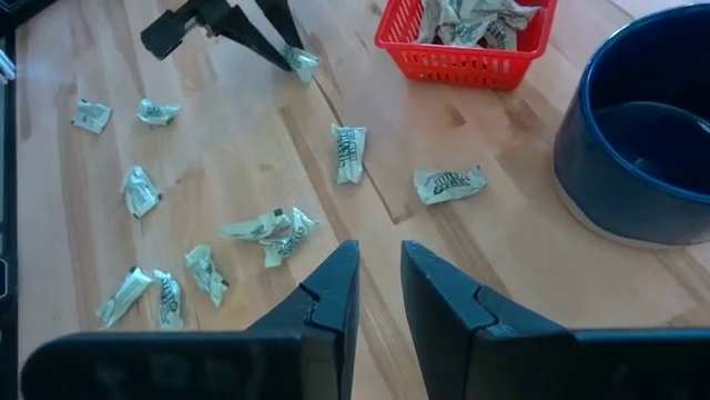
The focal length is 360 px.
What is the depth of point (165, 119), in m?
0.37
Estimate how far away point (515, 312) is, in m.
0.07
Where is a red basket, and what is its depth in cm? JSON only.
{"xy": [449, 65], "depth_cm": 25.9}
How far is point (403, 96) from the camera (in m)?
0.30
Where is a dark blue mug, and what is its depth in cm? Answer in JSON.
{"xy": [632, 142], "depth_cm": 23.3}
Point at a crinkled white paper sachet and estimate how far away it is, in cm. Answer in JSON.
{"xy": [112, 310], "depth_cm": 30.3}
